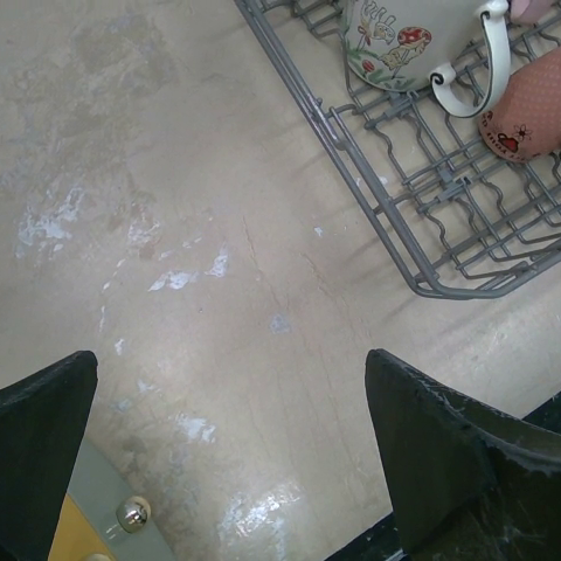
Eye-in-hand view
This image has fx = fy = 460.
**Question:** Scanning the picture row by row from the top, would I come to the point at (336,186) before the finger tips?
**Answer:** yes

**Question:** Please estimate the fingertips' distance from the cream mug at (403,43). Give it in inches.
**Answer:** 11.2 in

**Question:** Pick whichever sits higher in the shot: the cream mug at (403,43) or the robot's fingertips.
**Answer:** the cream mug at (403,43)

